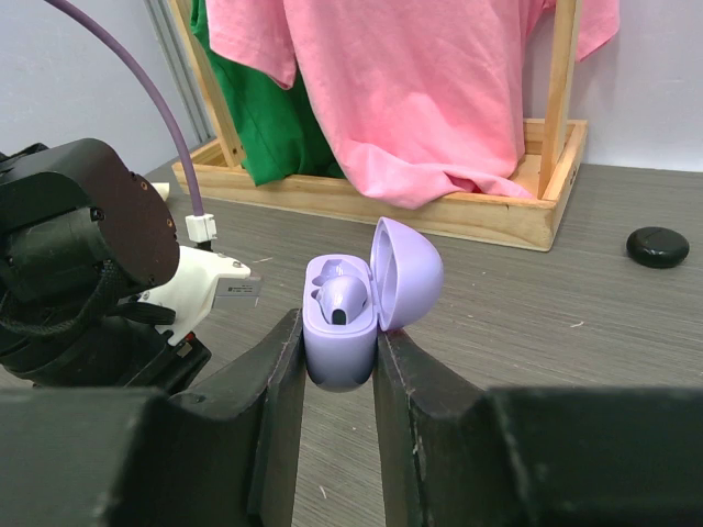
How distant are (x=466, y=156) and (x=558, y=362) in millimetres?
280

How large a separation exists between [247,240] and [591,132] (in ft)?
1.583

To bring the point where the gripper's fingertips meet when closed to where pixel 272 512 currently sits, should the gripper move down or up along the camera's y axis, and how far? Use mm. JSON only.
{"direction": "down", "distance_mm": 28}

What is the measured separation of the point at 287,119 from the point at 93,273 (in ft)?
1.340

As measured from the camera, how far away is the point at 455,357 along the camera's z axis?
36.1cm

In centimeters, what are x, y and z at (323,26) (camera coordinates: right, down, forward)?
(-2.1, -23.2, 41.2)

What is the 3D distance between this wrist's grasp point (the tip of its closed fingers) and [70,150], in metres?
0.130

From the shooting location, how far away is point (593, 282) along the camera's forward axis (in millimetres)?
401

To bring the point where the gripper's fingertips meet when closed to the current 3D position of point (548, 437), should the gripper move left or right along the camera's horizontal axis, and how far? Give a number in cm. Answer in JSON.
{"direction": "right", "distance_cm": 1.7}

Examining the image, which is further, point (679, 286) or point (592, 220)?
point (592, 220)

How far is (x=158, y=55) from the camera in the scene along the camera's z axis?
860 mm

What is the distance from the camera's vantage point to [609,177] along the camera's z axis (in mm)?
540

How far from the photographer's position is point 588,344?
0.348 m

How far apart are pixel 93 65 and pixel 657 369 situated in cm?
92.2

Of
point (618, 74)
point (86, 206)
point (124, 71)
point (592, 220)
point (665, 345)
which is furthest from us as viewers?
point (124, 71)

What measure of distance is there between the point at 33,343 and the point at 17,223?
6.8 cm

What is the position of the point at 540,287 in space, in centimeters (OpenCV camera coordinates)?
(18.5, 1.7, 40.8)

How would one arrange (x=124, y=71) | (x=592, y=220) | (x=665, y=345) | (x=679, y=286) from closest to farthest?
(x=665, y=345)
(x=679, y=286)
(x=592, y=220)
(x=124, y=71)

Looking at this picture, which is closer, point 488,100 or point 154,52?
point 488,100

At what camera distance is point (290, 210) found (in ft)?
1.991

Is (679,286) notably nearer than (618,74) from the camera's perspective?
Yes

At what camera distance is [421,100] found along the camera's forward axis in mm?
511

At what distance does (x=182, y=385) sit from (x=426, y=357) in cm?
22.3

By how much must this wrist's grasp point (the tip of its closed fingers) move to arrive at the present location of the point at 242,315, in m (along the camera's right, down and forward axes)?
(-0.105, 0.031, 0.299)

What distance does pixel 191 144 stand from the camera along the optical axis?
3.198ft

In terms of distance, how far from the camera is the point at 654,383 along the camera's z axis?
1.020 ft

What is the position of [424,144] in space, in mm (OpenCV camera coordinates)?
(95, -150, 519)
